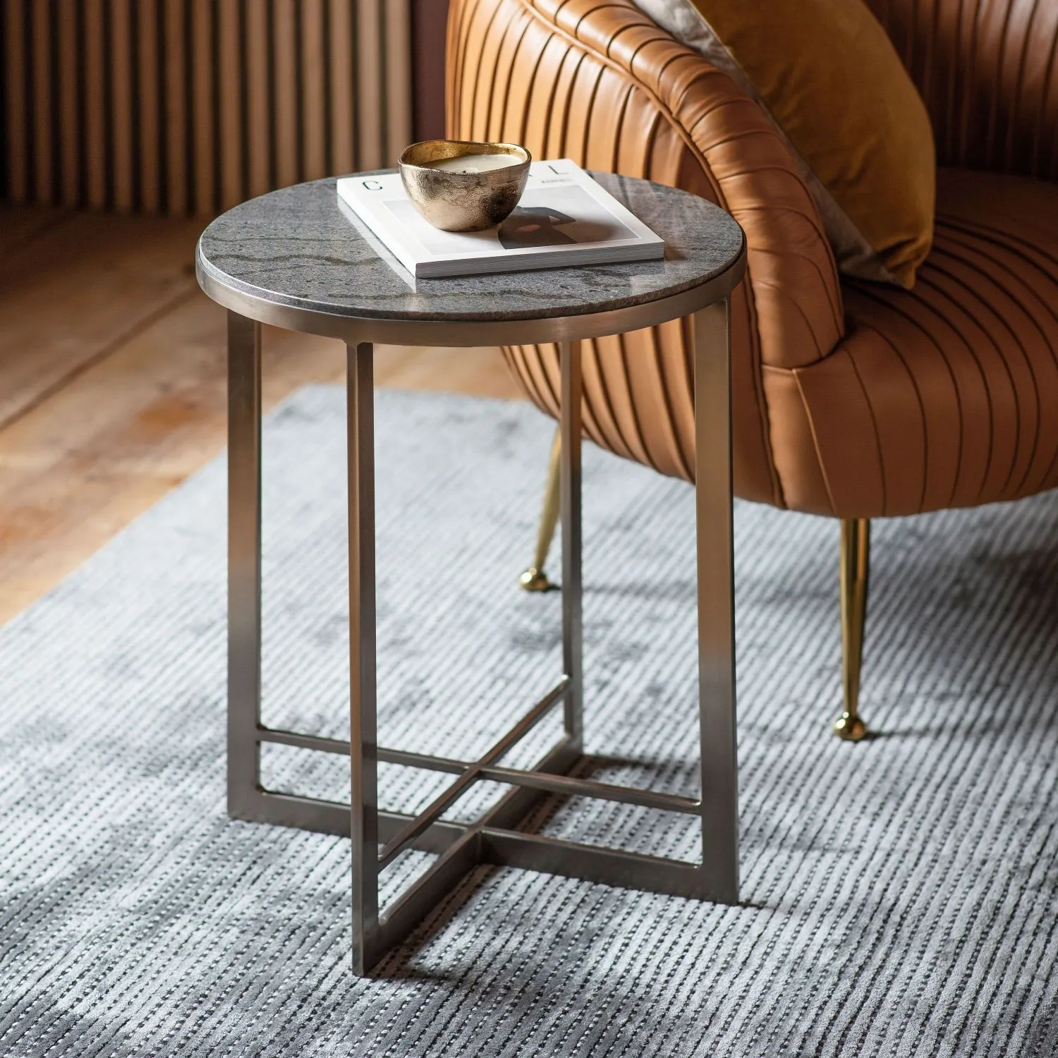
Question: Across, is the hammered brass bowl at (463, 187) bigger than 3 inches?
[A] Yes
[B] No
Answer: [A] Yes

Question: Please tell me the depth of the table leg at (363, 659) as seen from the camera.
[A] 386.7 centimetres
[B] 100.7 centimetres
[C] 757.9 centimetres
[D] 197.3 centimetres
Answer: [D] 197.3 centimetres

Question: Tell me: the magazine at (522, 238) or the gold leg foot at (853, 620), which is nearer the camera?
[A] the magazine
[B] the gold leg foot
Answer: [A] the magazine

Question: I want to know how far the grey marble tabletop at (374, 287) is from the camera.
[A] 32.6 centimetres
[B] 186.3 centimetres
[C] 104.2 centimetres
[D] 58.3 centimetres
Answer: [B] 186.3 centimetres

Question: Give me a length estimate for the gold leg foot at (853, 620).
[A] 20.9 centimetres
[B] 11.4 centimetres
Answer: [A] 20.9 centimetres

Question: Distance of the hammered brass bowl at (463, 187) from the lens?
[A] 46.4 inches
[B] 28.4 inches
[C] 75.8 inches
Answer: [C] 75.8 inches

